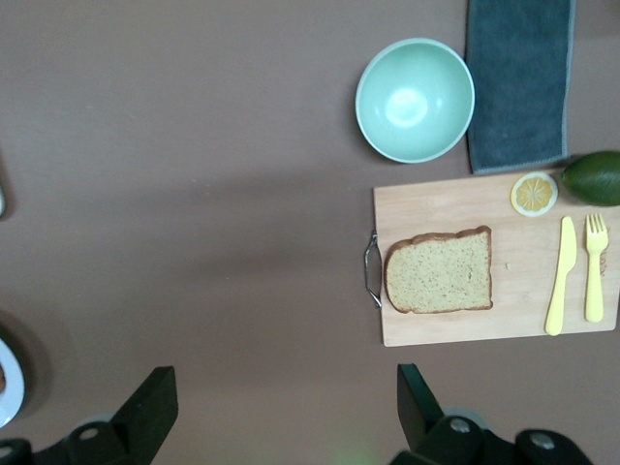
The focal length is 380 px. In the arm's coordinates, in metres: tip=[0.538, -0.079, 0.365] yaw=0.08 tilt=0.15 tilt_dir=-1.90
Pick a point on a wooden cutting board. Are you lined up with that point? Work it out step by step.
Wooden cutting board: at (455, 205)
Going straight down, the gripper lands at: (317, 210)
Error right in the image ≈ 0.183 m
Error up in the image ≈ 0.008 m
Image right, in the arm's axes = (cos(yaw), sin(yaw)) = (cos(0.08), sin(0.08)) = (0.997, 0.080)
Image up, in the arm's axes = (-sin(yaw), cos(yaw)) = (-0.080, 0.997)
Move = error right × image right + error up × image up = 0.183 × (0.997, 0.080) + 0.008 × (-0.080, 0.997) = (0.182, 0.023) m
Target = tip + move = (0.538, -0.079) + (0.182, 0.023) = (0.720, -0.056) m
Length of the move = √(0.182² + 0.023²) = 0.183 m
Lined up (within 0.02 m)? 0.183 ≥ 0.02, so no
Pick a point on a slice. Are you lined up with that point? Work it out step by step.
Slice: at (438, 271)
Going straight down, the gripper lands at: (317, 210)
Error right in the image ≈ 0.164 m
Error up in the image ≈ -0.079 m
Image right, in the arm's axes = (cos(yaw), sin(yaw)) = (cos(0.08), sin(0.08)) = (0.997, 0.080)
Image up, in the arm's axes = (-sin(yaw), cos(yaw)) = (-0.080, 0.997)
Move = error right × image right + error up × image up = 0.164 × (0.997, 0.080) + (-0.079) × (-0.080, 0.997) = (0.170, -0.066) m
Target = tip + move = (0.538, -0.079) + (0.170, -0.066) = (0.708, -0.145) m
Length of the move = √(0.170² + (-0.066)²) = 0.182 m
Lined up (within 0.02 m)? 0.182 ≥ 0.02, so no
